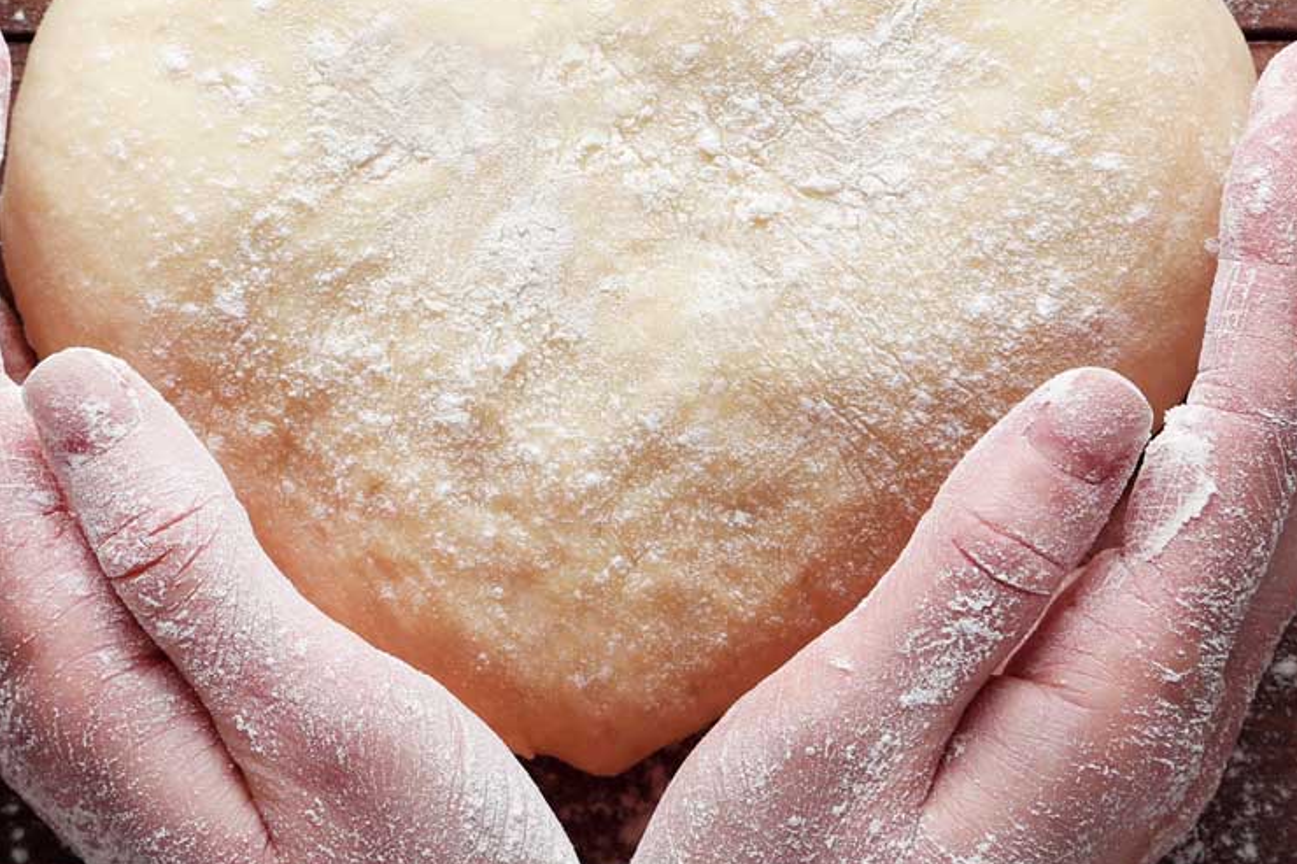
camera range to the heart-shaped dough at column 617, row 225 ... 33.2 centimeters.
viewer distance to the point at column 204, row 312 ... 32.8 centimeters.
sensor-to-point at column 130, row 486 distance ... 30.8 centimeters.
